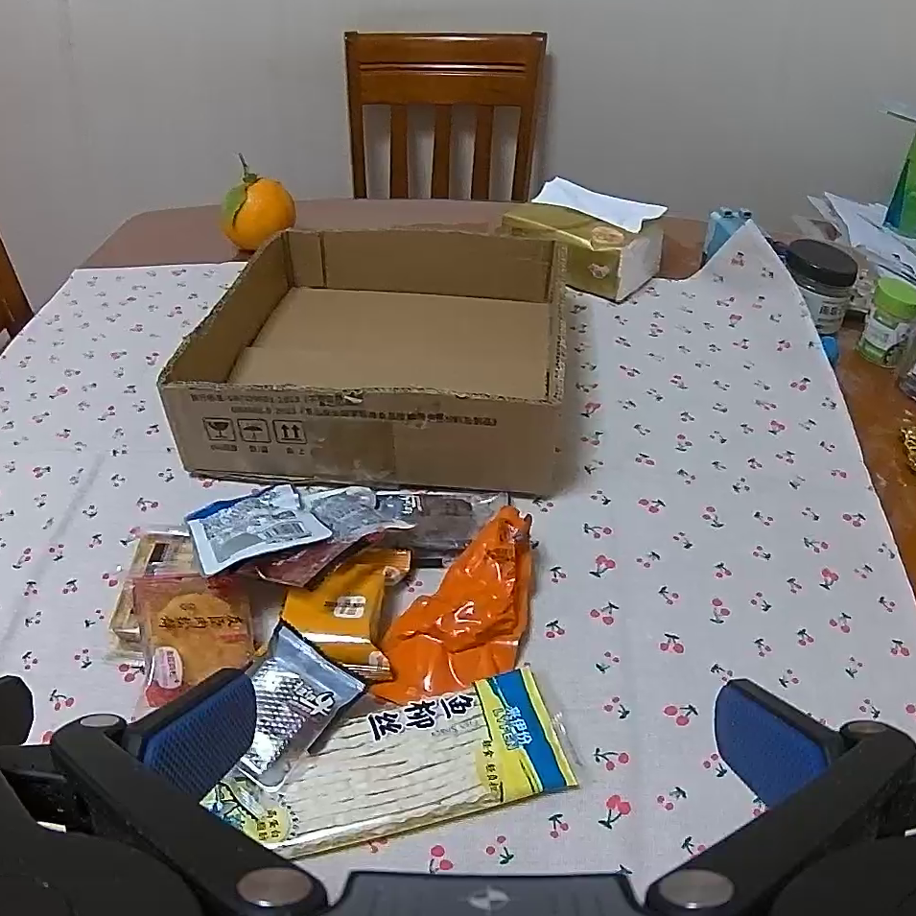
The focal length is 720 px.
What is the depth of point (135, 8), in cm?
107.9
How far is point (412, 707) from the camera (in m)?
0.340
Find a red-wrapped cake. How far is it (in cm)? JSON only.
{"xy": [189, 625], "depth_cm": 33.7}
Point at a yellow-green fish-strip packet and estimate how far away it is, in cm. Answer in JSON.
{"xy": [427, 764], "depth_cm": 32.0}
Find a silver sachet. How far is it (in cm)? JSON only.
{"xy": [294, 702], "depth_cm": 32.6}
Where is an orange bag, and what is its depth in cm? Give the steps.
Pixel: (460, 616)
Endpoints: (398, 703), (531, 561)
Apparent size = sqrt((531 - 398)^2 + (703 - 561)^2) = 195 px
True size: about 10.7 cm
Depth = focal length * true size / apparent size = 720 * 10.7 / 195 = 39.5 cm
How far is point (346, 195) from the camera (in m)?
1.420
